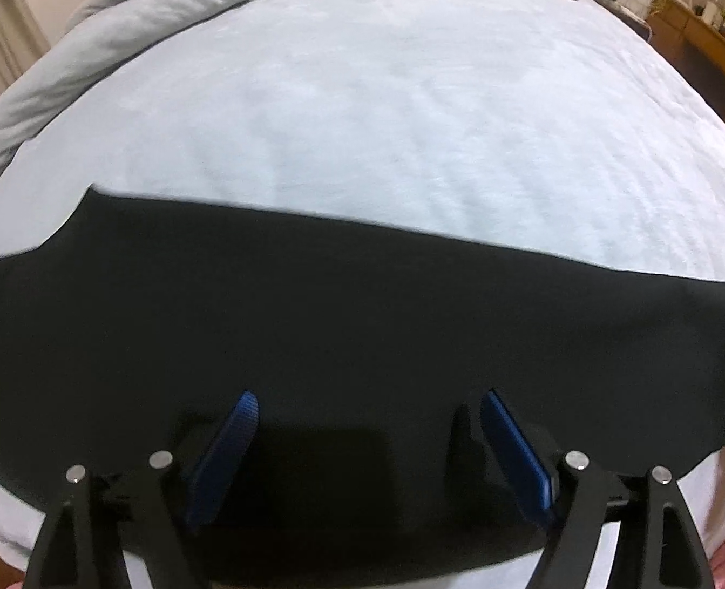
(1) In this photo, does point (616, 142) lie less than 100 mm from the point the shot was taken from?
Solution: no
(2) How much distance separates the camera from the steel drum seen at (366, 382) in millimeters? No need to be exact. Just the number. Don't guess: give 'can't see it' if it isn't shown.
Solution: can't see it
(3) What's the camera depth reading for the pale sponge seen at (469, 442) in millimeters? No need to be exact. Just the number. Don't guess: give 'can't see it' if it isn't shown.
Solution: can't see it
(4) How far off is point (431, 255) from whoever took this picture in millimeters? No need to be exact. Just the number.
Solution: 183
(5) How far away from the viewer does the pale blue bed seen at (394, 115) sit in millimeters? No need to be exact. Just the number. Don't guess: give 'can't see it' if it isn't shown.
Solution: 259
